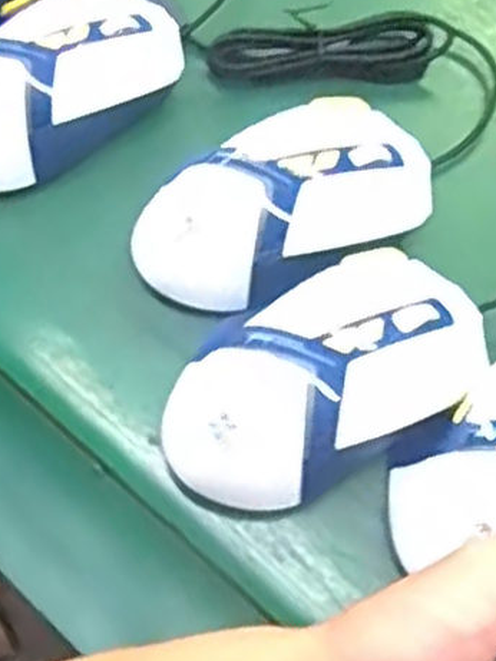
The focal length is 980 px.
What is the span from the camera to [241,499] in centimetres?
35.7

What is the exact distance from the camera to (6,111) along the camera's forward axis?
1.311ft

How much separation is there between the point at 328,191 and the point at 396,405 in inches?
3.51

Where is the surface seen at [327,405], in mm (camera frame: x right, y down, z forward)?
(27, 25, 340)

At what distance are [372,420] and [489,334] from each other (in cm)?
6.9

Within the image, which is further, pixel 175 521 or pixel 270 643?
pixel 175 521

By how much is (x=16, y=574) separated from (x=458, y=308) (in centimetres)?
19.0

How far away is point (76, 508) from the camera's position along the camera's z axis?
36.8 centimetres

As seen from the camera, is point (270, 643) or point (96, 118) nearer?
point (270, 643)

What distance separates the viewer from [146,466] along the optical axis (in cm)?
37.5

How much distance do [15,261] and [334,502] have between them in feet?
0.547

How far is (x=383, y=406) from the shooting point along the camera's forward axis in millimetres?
348

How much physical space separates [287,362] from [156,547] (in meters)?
0.085

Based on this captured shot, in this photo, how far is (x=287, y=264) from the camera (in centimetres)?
38.0

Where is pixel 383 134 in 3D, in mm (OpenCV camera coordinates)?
(57, -83, 412)

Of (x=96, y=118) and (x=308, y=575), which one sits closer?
(x=308, y=575)

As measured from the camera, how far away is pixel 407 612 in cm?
29.0

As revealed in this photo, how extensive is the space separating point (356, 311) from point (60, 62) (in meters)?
0.165

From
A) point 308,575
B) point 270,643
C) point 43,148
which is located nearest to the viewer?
point 270,643

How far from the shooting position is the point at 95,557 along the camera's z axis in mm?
360

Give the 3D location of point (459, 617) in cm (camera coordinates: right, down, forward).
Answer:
(5.8, 7.9, 28.4)

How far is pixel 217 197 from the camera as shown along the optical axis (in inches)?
15.13

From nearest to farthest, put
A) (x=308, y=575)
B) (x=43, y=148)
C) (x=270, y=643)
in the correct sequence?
(x=270, y=643), (x=308, y=575), (x=43, y=148)
